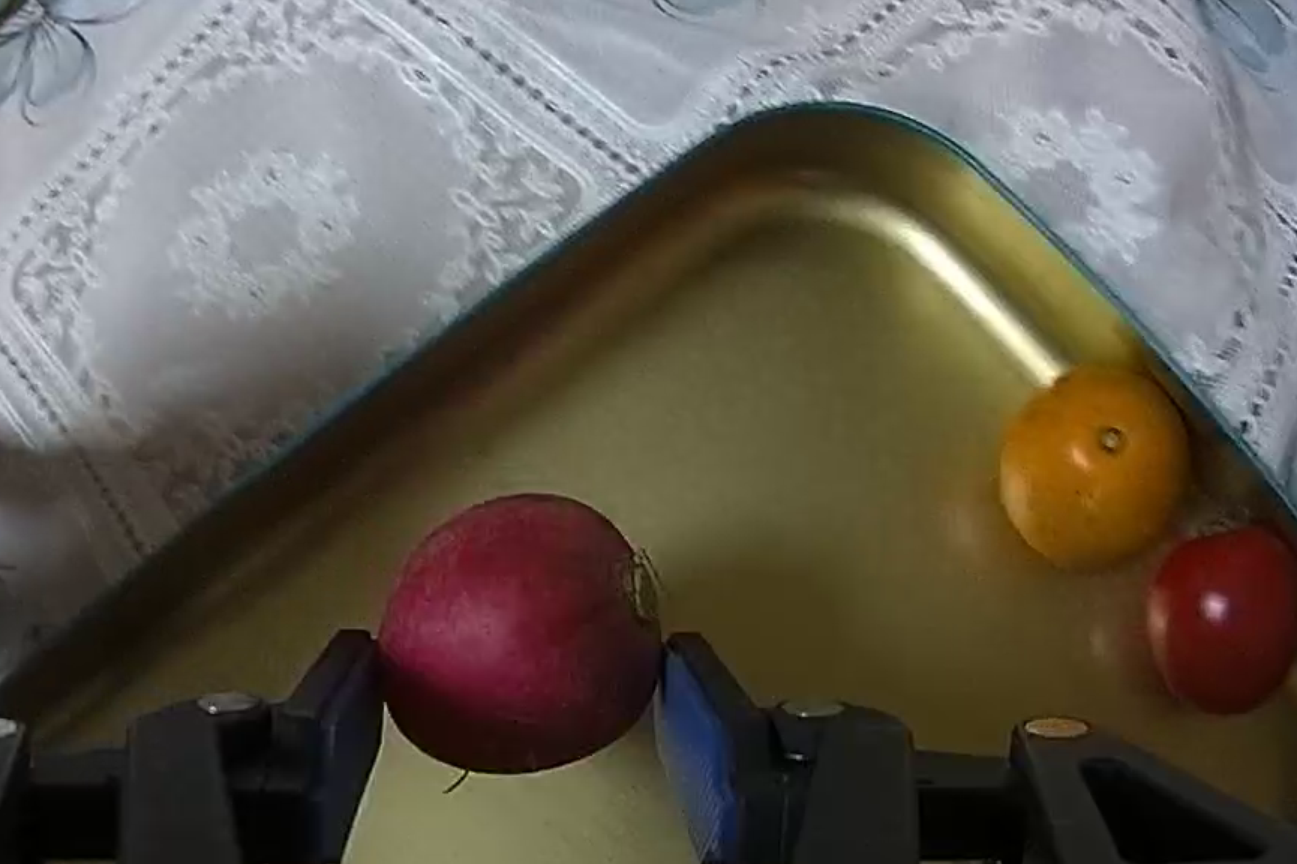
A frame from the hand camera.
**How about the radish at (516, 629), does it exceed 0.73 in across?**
Yep.

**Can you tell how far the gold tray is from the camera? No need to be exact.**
Approximately 9 in.

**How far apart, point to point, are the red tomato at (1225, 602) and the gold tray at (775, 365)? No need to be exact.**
Approximately 4 in.

